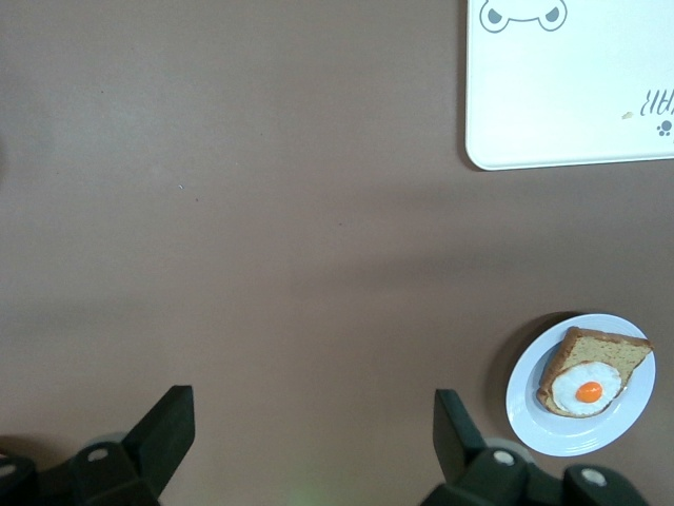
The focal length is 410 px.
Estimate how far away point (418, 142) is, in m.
0.49
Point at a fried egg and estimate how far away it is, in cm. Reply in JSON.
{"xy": [588, 385], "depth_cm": 54.4}
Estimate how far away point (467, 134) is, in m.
0.49
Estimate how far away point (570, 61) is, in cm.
48.3
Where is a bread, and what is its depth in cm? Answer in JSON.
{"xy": [583, 345], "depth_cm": 52.6}
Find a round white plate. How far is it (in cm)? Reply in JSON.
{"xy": [553, 434], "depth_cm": 58.1}
